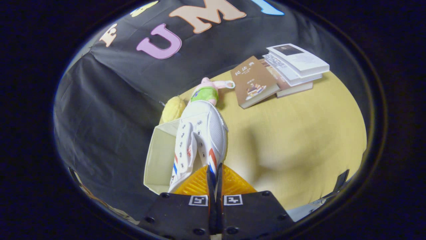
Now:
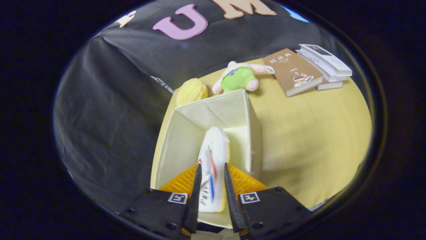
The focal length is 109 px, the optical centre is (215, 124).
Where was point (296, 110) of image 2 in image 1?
[249, 120]
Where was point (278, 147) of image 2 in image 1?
[231, 153]
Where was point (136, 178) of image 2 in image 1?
[139, 179]
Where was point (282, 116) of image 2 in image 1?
[236, 127]
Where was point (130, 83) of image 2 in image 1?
[127, 101]
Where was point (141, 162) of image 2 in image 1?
[142, 166]
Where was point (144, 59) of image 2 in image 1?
[136, 78]
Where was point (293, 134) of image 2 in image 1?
[244, 142]
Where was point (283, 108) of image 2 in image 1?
[239, 120]
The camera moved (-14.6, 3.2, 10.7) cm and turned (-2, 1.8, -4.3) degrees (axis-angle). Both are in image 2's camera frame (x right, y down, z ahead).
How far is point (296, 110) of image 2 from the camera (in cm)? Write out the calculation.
In image 1: (249, 120)
Lens distortion: too large to triangulate
Depth ≈ 28.2 cm
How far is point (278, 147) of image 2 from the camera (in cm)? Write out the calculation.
In image 1: (231, 153)
Lens distortion: too large to triangulate
Depth ≈ 27.3 cm
